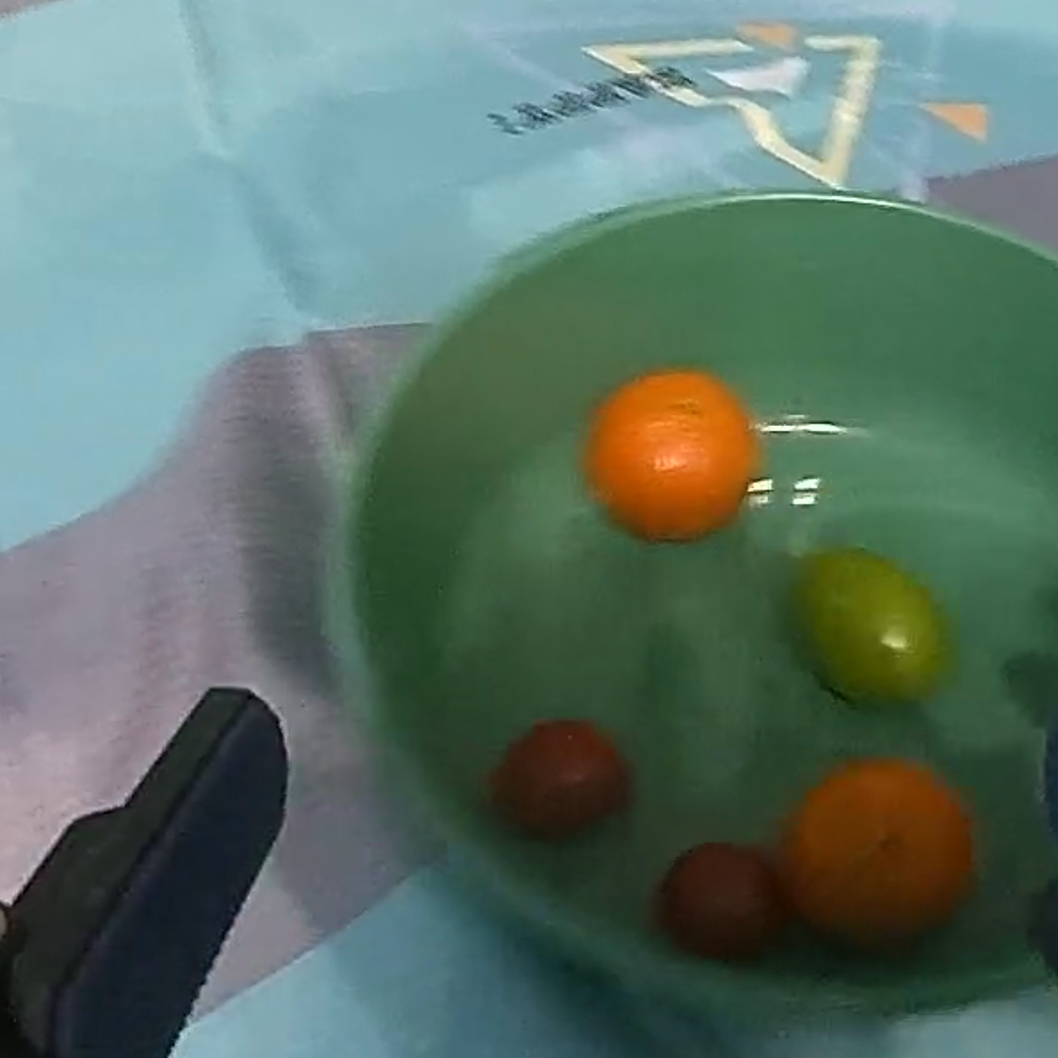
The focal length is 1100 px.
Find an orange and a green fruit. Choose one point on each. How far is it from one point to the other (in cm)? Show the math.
Orange: at (672, 455), depth ≈ 28.0 cm
Green fruit: at (868, 624), depth ≈ 25.8 cm
Difference in the image plane ≈ 6.2 cm
Depth difference = 28.0 - 25.8 = 2.2 cm
Distance = sqrt(difference in the image plane^2 + depth difference^2) = sqrt(6.2^2 + 2.2^2) = 6.6 cm
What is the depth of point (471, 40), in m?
0.469
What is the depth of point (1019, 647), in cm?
27.4
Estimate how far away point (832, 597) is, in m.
0.264
